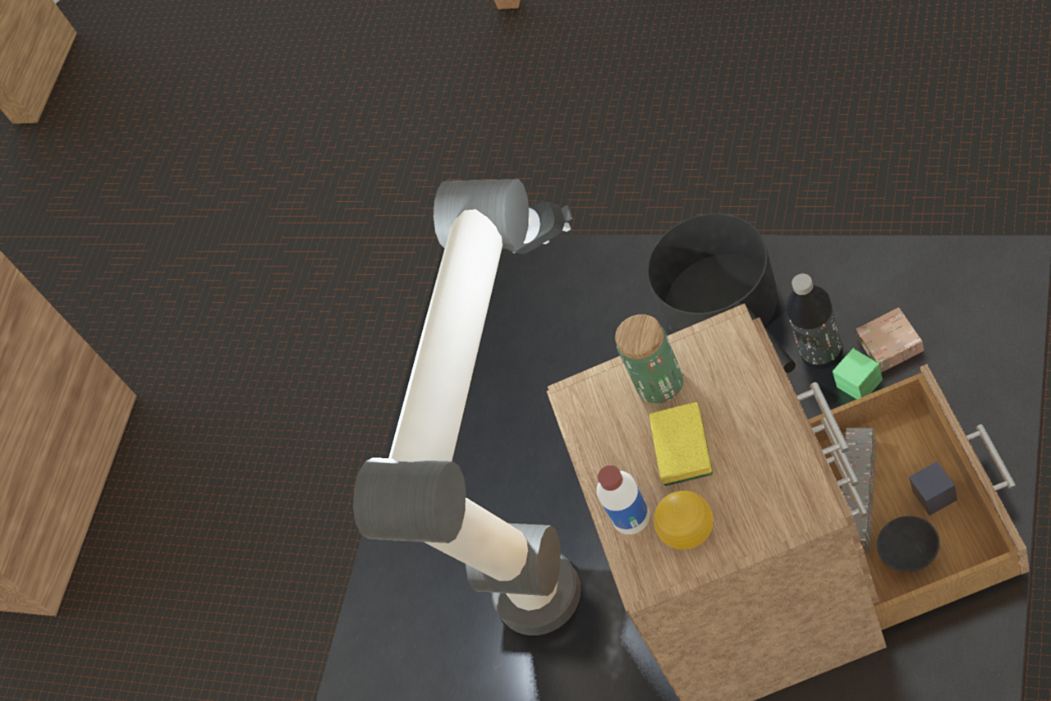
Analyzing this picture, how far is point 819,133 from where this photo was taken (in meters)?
4.20

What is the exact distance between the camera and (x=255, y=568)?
13.133 feet

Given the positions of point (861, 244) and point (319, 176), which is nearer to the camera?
point (861, 244)

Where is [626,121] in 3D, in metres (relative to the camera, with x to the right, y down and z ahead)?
(0.261, -0.593, 4.404)

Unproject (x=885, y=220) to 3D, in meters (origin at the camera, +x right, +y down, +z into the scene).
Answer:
(0.849, -0.307, 4.003)

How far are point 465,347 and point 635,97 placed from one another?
2235 mm

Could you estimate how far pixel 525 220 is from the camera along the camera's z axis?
2.57 meters

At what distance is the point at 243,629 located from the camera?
3923 mm

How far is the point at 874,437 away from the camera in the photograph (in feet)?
8.49

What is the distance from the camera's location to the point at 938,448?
101.49 inches

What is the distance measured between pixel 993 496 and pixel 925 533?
123mm

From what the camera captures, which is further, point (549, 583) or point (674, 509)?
point (549, 583)

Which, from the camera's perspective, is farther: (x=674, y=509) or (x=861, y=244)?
(x=861, y=244)

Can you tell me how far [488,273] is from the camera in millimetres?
2442

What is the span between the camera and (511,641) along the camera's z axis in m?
2.63

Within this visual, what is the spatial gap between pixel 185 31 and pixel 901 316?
3042mm

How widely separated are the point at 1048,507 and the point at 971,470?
3.698 ft
